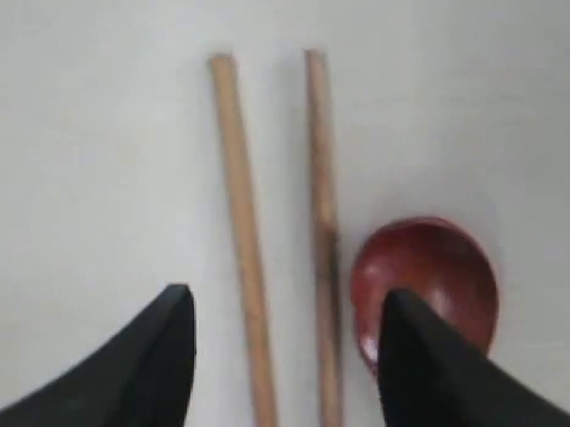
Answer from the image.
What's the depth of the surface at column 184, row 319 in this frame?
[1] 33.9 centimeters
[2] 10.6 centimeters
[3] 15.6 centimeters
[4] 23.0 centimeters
[2]
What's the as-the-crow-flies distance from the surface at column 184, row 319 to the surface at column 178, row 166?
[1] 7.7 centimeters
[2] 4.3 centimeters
[1]
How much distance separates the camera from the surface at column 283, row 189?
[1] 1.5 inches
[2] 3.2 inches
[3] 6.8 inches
[3]
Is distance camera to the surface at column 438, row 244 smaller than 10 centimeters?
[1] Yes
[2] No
[2]
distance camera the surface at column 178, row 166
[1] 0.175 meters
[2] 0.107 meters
[1]
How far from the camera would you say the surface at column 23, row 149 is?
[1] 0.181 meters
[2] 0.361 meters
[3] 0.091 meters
[1]
